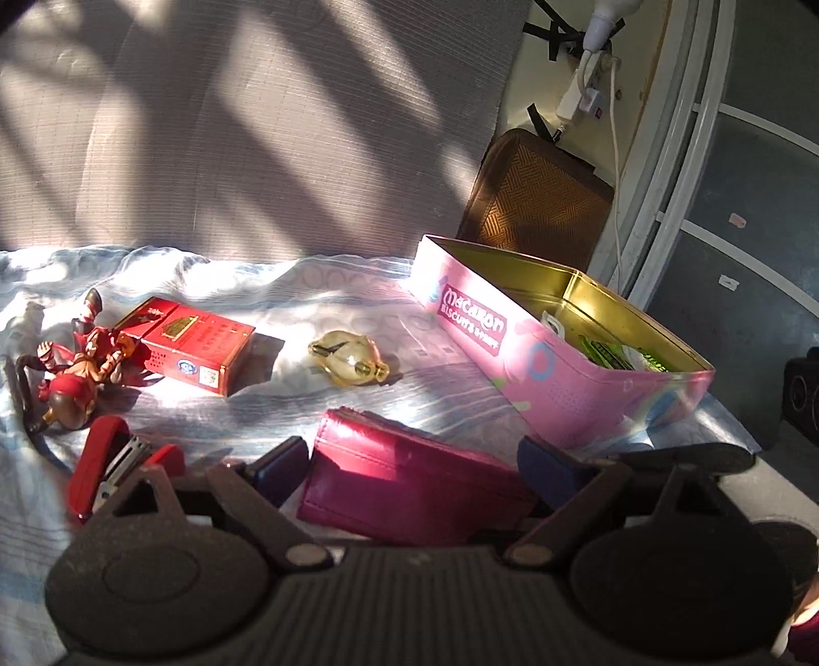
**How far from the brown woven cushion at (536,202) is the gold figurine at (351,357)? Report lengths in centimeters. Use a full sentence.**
The direct distance between the gold figurine at (351,357) and the brown woven cushion at (536,202) works out to 43.5 cm.

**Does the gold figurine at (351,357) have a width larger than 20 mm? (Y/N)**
Y

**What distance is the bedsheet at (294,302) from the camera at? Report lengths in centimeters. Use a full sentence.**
In camera coordinates, the bedsheet at (294,302) has a depth of 33.8 cm.

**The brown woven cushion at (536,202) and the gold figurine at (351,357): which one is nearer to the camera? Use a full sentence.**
Out of the brown woven cushion at (536,202) and the gold figurine at (351,357), closest to the camera is the gold figurine.

